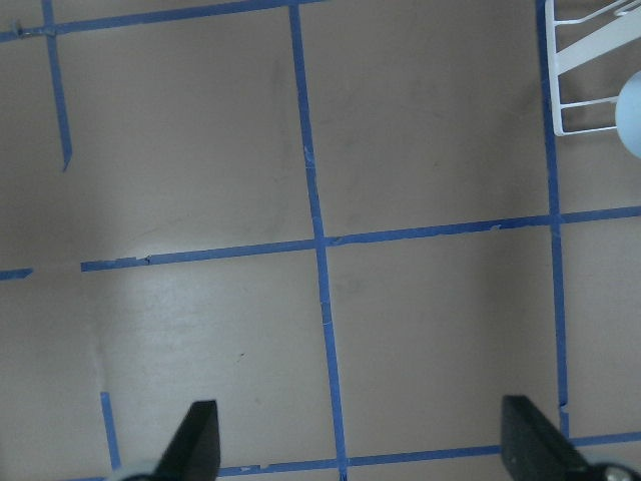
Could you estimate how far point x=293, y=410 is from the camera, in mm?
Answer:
approximately 495 mm
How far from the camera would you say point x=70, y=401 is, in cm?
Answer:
approximately 50.0 cm
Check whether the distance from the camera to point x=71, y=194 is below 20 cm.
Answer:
no
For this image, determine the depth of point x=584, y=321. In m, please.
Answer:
approximately 0.478 m
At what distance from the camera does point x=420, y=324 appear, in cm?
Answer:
approximately 48.2 cm
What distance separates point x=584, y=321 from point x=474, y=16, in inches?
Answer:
approximately 12.9 in
